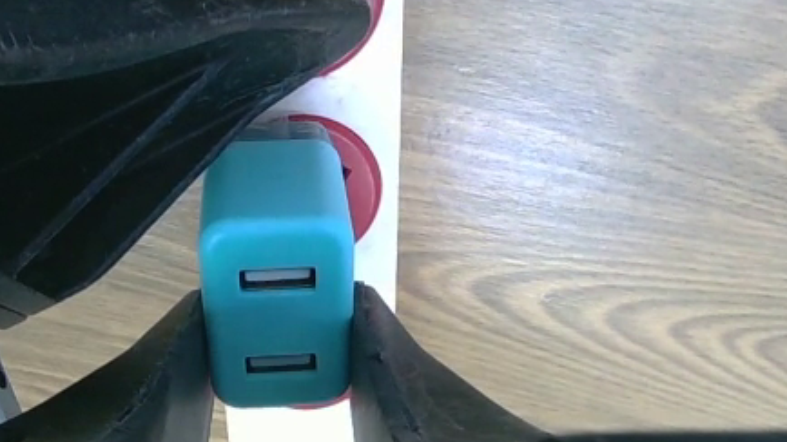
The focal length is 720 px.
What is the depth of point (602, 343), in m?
0.213
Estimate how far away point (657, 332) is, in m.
0.210
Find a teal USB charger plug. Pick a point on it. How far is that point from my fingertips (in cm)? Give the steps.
Where the fingertips would meet: at (282, 306), depth ≈ 14.9 cm
Teal USB charger plug: at (274, 212), depth ≈ 11.9 cm
Ahead = object depth − fingertip depth = 11.9 − 14.9 = -3.0 cm
Right of the fingertips ≈ 0.0 cm
Down from the fingertips ≈ -1.9 cm
Total distance = √(ahead² + right² + down²) = √((-3.0)² + 0.0² + (-1.9)²) = 3.6 cm
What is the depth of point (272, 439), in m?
0.207
